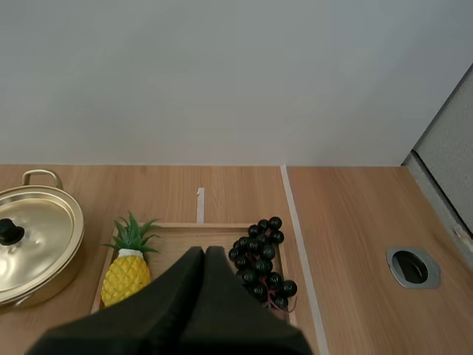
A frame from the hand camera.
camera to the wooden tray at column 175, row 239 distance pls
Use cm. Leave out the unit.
44.6
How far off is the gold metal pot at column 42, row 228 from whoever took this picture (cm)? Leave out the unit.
37.3
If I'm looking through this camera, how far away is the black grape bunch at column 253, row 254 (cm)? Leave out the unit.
39.5
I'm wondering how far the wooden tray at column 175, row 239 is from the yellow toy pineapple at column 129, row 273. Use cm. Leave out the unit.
10.5
